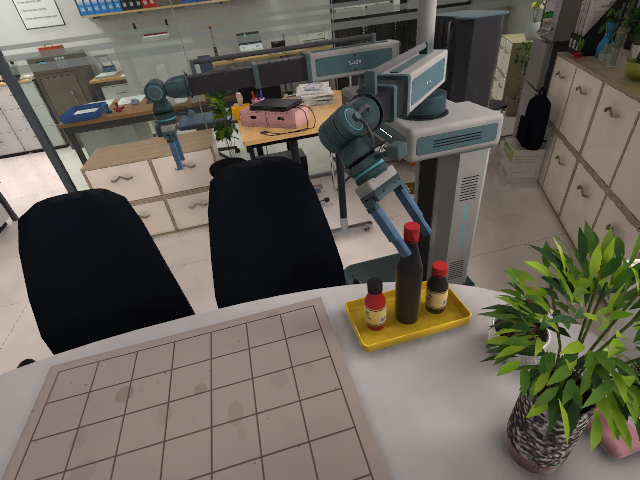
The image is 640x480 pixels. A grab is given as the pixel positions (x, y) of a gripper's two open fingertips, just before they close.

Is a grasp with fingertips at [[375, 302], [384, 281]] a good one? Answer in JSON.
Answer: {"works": false, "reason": "blocked"}

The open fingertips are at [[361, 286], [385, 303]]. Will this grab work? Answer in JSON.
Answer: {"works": true}

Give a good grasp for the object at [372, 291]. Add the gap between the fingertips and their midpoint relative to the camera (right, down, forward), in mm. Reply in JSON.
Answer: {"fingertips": [[361, 285], [388, 303]], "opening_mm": 75, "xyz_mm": [109, 108, 709]}

